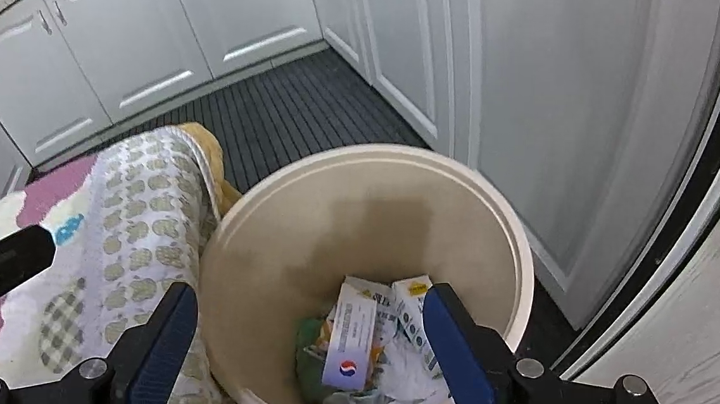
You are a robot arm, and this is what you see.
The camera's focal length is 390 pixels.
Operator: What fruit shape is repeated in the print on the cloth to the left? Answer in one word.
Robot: Apple
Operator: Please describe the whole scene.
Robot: A two-fingered gripper is held over a round, open container with small boxes and crumpled, loose items at the bottom. A patterned cloth lies to the left. Pale cabinets with raised panels stand around a dark, ribbed floor.
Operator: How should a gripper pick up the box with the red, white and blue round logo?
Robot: Grip its sides gently, without crushing it.
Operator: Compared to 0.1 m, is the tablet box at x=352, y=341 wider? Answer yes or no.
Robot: no
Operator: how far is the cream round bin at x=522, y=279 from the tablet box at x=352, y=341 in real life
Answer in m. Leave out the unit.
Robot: 0.223
